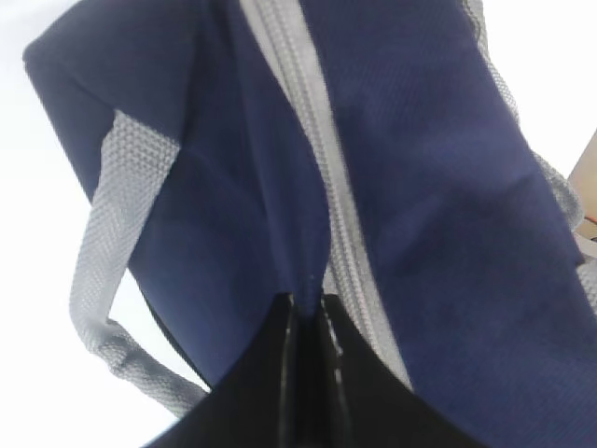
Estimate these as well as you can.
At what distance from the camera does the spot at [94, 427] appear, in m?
Around 0.336 m.
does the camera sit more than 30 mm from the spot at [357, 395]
Yes
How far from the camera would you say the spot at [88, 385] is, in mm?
337 mm or so.
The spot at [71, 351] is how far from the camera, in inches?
13.3 in, roughly.
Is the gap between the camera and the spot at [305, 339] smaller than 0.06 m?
No
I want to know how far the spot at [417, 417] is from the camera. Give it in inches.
Around 2.7 in.
